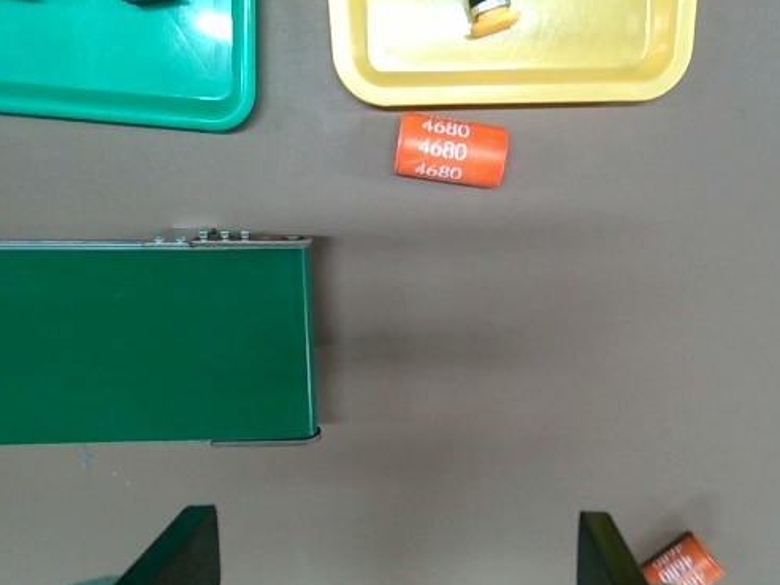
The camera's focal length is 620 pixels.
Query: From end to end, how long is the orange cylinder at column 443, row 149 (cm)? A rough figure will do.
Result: About 8cm
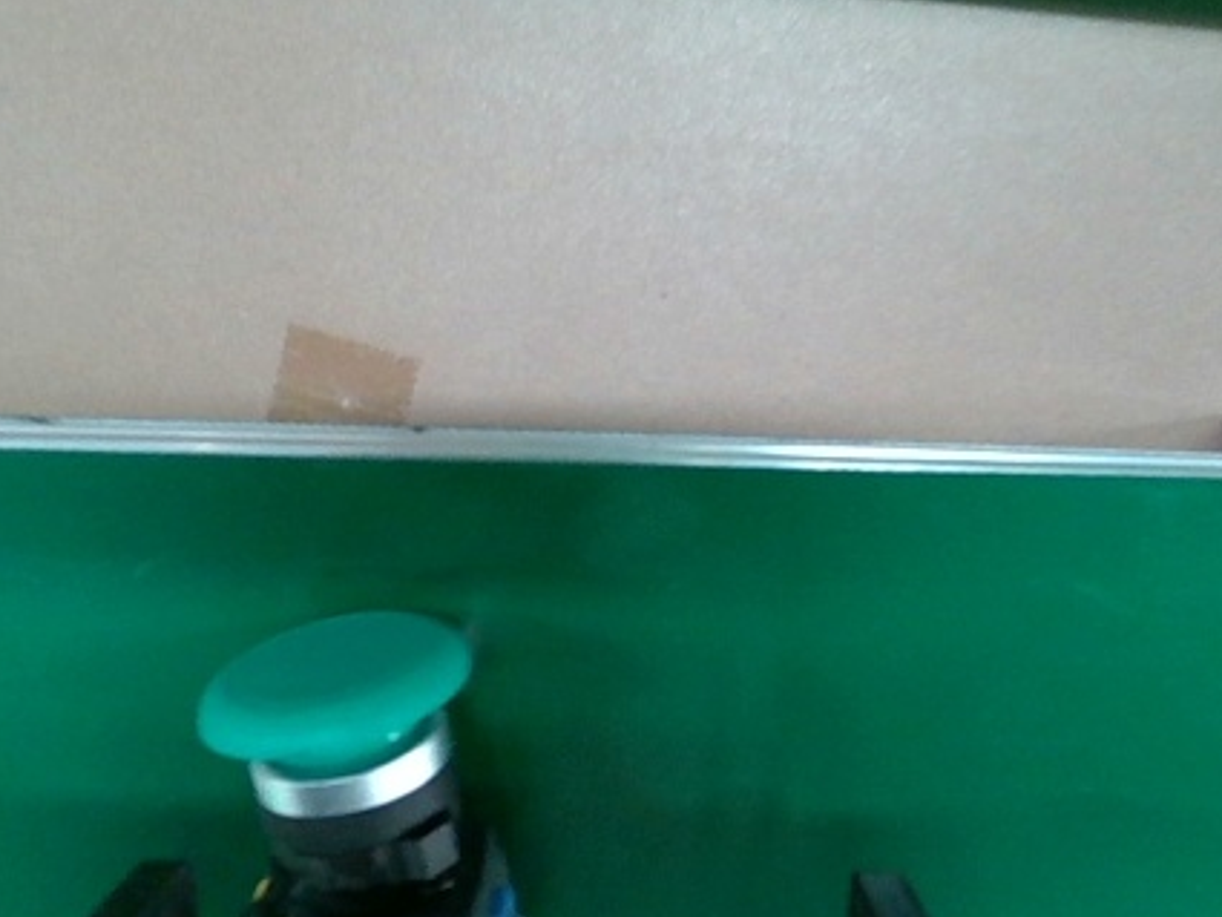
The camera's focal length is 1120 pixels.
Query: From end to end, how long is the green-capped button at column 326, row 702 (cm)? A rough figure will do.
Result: About 4cm
